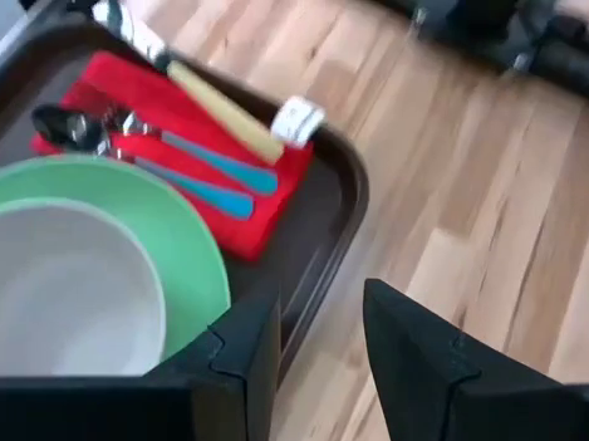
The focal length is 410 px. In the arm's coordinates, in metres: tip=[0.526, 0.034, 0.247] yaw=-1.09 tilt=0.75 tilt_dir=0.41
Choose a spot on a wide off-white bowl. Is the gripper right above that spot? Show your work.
Wide off-white bowl: pixel (24, 303)
Spot straight below the gripper: (283, 366)
Error right in the picture ≈ -0.200 m
Error up in the picture ≈ 0.041 m
Picture right, in the arm's axes = (cos(yaw), sin(yaw)) = (cos(-1.09), sin(-1.09)) = (0.462, -0.887)
Picture up, in the arm's axes = (-sin(yaw), cos(yaw)) = (0.887, 0.462)
Move = error right × picture right + error up × picture up = -0.200 × (0.462, -0.887) + 0.041 × (0.887, 0.462) = (-0.056, 0.196) m
Goal = tip + move = (0.526, 0.034) + (-0.056, 0.196) = (0.470, 0.230) m
Length of the move = √((-0.056)² + 0.196²) = 0.204 m
Lined up (within 0.02 m)? 0.204 ≥ 0.02, so no
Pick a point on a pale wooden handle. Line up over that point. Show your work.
Pale wooden handle: pixel (222, 111)
Spot straight below the gripper: (283, 366)
Error right in the picture ≈ -0.059 m
Error up in the picture ≈ 0.216 m
Picture right, in the arm's axes = (cos(yaw), sin(yaw)) = (cos(-1.09), sin(-1.09)) = (0.462, -0.887)
Picture up, in the arm's axes = (-sin(yaw), cos(yaw)) = (0.887, 0.462)
Move = error right × picture right + error up × picture up = -0.059 × (0.462, -0.887) + 0.216 × (0.887, 0.462) = (0.164, 0.152) m
Goal = tip + move = (0.526, 0.034) + (0.164, 0.152) = (0.690, 0.186) m
Length of the move = √(0.164² + 0.152²) = 0.224 m
Already lined up (within 0.02 m)? 0.224 ≥ 0.02, so no
